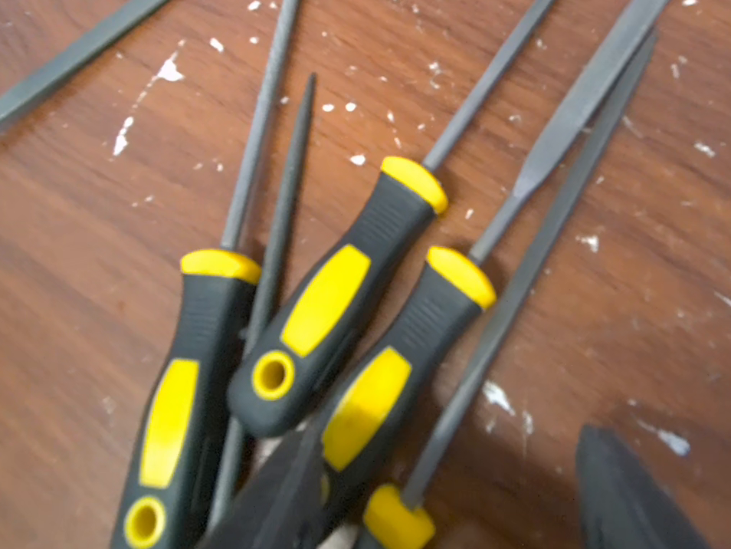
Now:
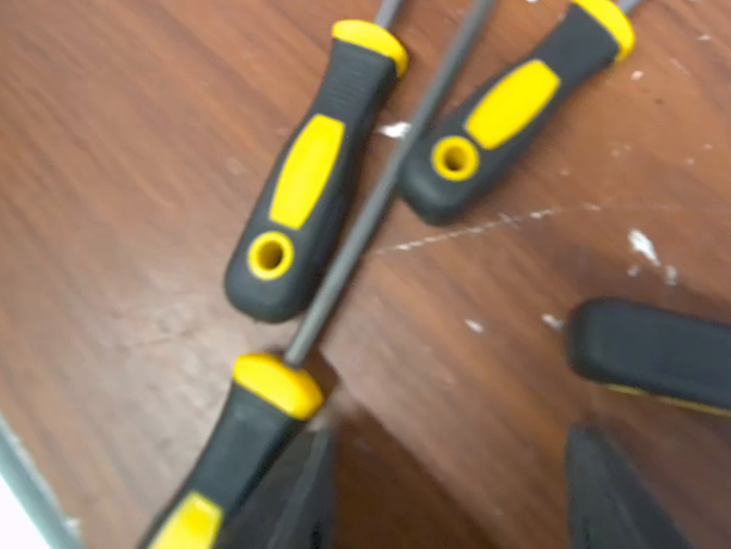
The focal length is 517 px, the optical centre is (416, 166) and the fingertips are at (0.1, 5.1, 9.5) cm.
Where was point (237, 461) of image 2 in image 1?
out of view
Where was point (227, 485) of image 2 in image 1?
out of view
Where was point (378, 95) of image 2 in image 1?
[233, 312]
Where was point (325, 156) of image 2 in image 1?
[183, 403]
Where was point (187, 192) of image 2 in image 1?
[69, 442]
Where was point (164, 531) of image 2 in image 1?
out of view
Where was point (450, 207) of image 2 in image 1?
[278, 427]
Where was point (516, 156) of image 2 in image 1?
[338, 351]
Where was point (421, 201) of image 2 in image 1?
[252, 424]
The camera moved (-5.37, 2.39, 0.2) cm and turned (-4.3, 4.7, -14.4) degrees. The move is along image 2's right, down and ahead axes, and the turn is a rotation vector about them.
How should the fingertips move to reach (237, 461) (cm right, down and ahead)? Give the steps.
Match in image 1: out of view, so can't triangulate
Depth ≈ 9.4 cm
Right of the camera ≈ -3.3 cm
Down from the camera ≈ 5.0 cm
Offset = (right, down, depth) − fingertips = (-3.3, 5.0, 9.4) − (0.1, 5.1, 9.5) = (-3.4, -0.1, -0.1) cm
Would the fingertips close on that exact spot? maybe
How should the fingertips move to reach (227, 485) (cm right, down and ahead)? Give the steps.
Match in image 1: out of view, so can't triangulate
Depth ≈ 9.3 cm
Right of the camera ≈ -3.4 cm
Down from the camera ≈ 5.4 cm
Offset = (right, down, depth) − fingertips = (-3.4, 5.4, 9.3) − (0.1, 5.1, 9.5) = (-3.5, 0.3, -0.2) cm
Would the fingertips close on that exact spot? maybe
